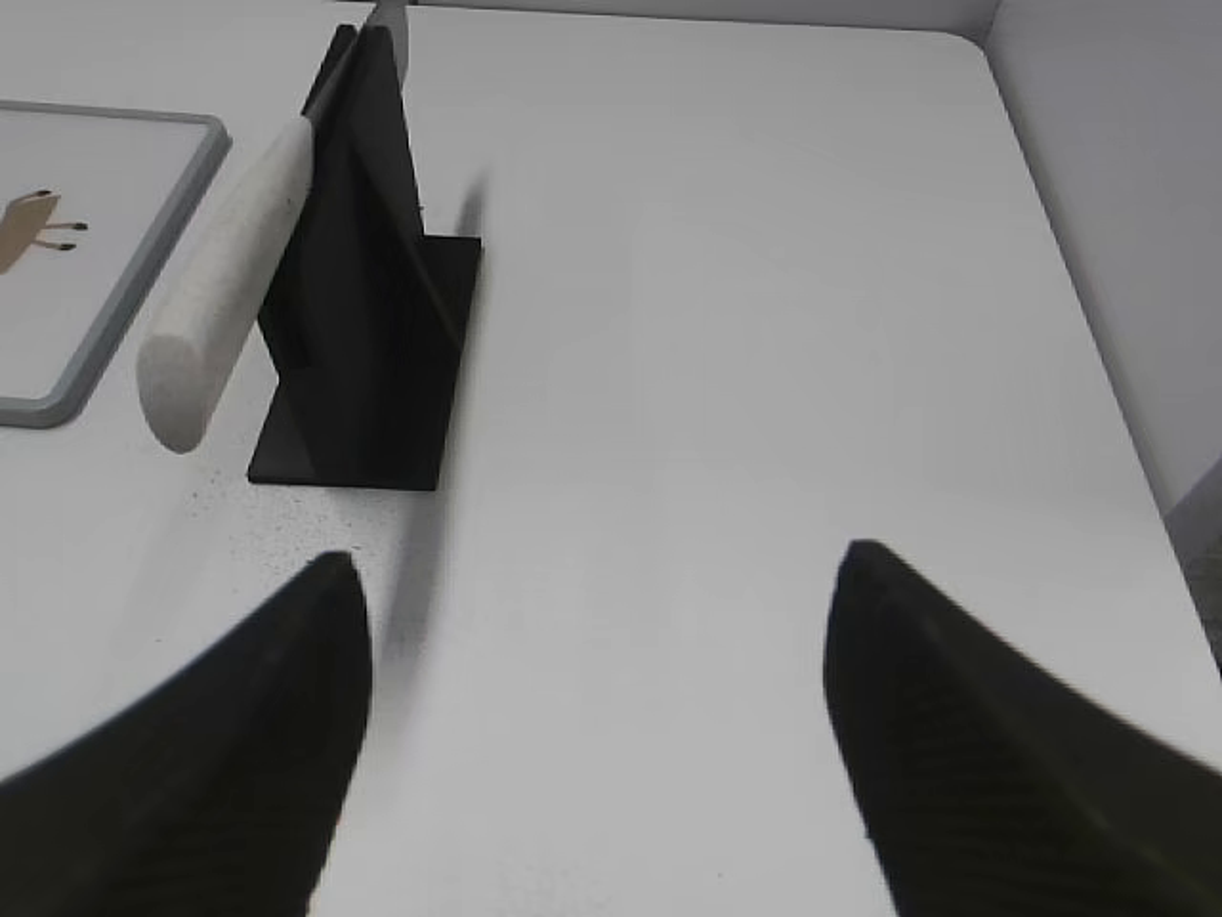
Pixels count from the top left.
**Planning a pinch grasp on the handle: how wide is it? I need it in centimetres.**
2.2

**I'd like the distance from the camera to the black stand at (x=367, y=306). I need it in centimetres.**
37.9

